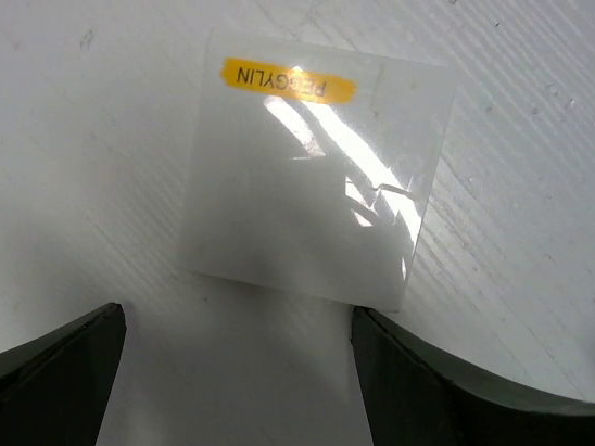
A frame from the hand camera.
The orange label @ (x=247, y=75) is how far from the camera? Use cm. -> about 14 centimeters
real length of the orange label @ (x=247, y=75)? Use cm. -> about 4 centimeters
